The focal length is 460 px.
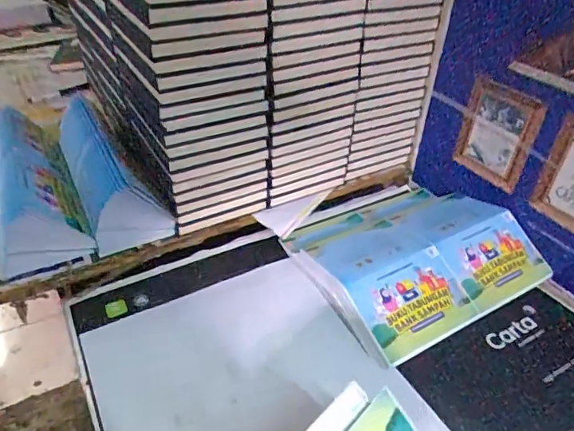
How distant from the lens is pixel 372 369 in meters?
0.55

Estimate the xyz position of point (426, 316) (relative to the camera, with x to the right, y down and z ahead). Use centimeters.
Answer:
(18.4, 13.2, 59.8)

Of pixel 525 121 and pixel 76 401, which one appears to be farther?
pixel 76 401

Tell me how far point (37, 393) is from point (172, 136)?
1.20 metres

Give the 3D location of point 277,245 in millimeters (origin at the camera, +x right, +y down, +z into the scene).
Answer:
(-15, 50, 757)

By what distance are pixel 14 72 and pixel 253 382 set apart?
1163mm

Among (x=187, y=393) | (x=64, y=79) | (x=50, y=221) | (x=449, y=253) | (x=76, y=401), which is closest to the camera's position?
(x=187, y=393)

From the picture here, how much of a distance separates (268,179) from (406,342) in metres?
0.32

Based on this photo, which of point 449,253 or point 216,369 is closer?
point 216,369

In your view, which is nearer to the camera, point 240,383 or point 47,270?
point 240,383

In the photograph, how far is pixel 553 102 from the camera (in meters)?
0.64

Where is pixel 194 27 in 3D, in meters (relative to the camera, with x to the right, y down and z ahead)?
(-0.110, -0.225, 0.546)

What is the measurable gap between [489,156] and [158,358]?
591 mm

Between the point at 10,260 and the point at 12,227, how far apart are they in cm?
5.0

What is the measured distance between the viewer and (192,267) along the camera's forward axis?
70.6 centimetres

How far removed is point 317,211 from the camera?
809 mm

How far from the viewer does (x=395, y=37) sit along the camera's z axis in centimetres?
75.3

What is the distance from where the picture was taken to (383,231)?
2.303ft

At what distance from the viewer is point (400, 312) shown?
59.3 cm

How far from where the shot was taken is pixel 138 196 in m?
0.62

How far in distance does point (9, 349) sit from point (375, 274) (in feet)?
4.87

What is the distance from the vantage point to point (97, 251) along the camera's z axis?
63.5 cm

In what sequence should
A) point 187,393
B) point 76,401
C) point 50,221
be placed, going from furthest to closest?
point 76,401 > point 50,221 > point 187,393
